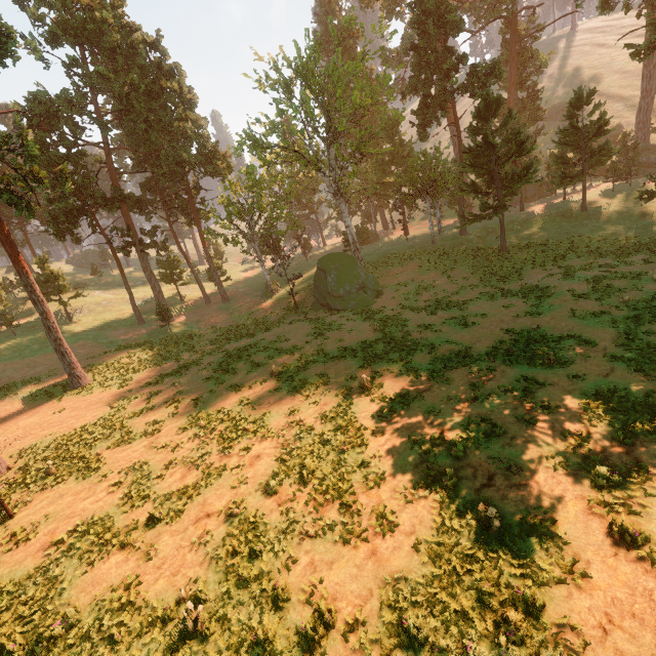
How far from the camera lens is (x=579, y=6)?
29.6 metres

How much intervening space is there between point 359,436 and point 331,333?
12.8 meters

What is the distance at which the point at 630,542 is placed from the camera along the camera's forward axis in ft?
25.4

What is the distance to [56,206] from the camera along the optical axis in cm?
3175

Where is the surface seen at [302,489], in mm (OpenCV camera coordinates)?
(-903, 5806, 11797)

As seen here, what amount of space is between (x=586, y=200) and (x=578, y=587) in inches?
1706

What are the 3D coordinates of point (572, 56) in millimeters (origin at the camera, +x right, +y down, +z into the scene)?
(56271, -62405, 75500)

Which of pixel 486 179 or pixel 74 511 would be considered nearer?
pixel 74 511

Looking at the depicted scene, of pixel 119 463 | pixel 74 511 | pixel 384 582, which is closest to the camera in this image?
pixel 384 582

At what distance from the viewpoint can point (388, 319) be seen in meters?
26.1

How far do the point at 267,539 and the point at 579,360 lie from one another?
15.8m

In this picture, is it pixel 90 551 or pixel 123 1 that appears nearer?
pixel 90 551

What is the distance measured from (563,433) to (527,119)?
55.5m

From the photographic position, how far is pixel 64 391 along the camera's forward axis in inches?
1012

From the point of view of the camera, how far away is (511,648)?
21.8 ft

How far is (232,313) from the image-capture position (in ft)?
132

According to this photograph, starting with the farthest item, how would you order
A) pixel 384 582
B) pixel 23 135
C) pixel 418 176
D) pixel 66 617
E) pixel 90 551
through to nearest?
pixel 418 176 > pixel 23 135 > pixel 90 551 > pixel 66 617 > pixel 384 582

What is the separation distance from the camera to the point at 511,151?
27.7 metres

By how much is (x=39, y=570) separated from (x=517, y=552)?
1485 centimetres

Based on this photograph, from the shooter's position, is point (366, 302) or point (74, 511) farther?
point (366, 302)

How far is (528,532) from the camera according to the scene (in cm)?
862

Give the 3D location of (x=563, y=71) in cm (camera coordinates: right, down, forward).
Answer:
(5249, -5729, 7319)

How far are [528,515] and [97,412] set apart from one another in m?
24.9
